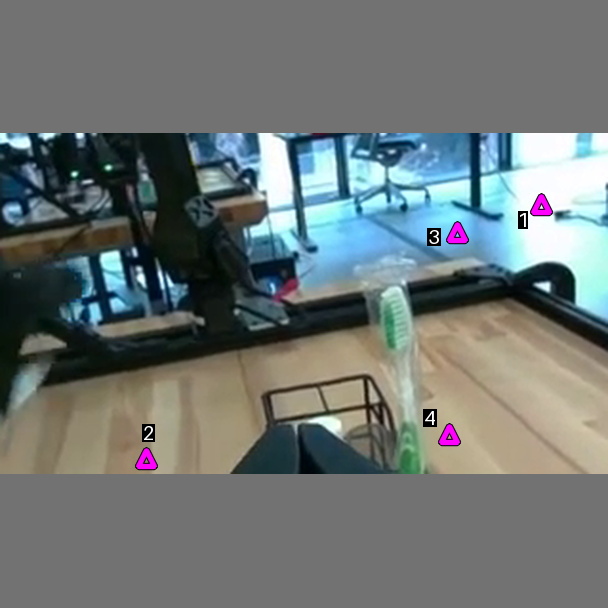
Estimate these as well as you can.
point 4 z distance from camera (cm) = 51
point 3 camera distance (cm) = 392
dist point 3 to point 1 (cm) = 71
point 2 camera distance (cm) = 53
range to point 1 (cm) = 423
